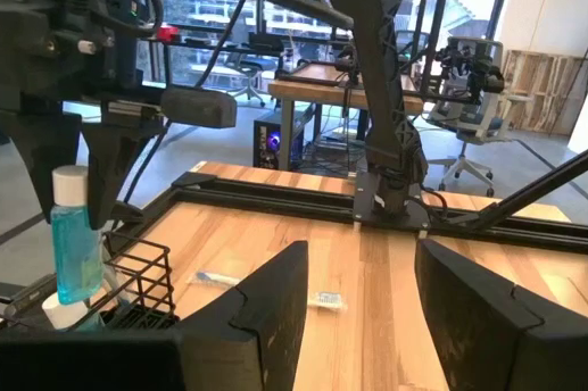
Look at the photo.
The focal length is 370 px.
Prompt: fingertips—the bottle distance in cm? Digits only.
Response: 21.1

